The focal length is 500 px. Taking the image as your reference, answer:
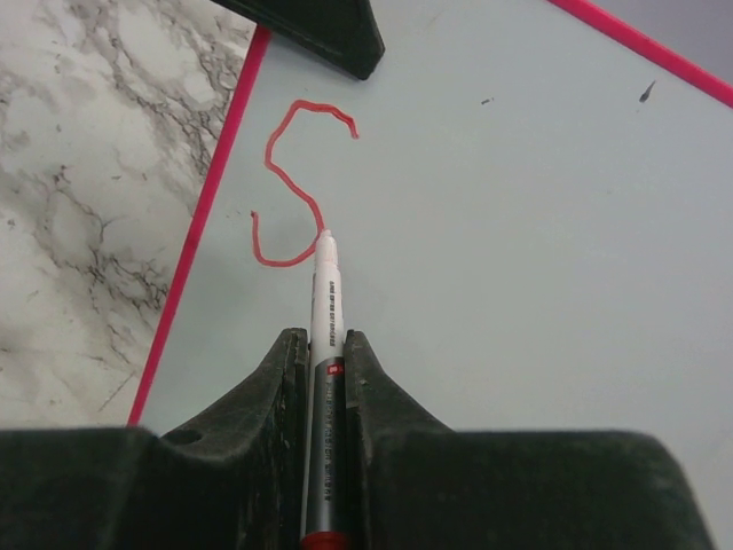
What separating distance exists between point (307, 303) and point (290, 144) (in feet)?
0.249

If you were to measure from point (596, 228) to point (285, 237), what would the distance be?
0.138 metres

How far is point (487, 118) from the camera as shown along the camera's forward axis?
0.198 m

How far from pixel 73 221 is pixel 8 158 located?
64 mm

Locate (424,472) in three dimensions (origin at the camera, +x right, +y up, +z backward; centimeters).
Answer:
(0.5, -1.6, -4.0)

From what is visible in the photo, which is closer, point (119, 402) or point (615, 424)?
point (615, 424)

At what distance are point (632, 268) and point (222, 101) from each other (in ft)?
1.117

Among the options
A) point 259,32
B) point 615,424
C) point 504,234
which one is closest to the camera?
point 259,32

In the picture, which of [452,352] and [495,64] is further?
[452,352]

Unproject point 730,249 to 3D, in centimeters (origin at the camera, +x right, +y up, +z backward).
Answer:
(16.8, 1.2, -23.4)

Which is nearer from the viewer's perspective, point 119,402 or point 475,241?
point 475,241

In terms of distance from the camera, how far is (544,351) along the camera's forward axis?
0.259 m

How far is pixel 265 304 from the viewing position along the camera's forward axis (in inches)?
9.28

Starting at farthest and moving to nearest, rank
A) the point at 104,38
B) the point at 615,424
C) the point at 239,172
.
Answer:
1. the point at 104,38
2. the point at 615,424
3. the point at 239,172

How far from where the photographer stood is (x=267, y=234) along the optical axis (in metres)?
0.218

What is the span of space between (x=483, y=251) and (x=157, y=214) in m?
0.250

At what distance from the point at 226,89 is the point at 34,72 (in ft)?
0.472

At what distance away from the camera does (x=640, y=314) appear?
25.0 centimetres

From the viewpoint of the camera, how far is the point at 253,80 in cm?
18.6

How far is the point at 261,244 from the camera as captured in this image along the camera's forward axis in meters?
0.220

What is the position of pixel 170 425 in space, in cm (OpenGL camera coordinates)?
(-10.9, -8.3, -26.9)

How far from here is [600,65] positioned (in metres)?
0.189

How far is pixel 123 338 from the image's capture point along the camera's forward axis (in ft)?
1.058
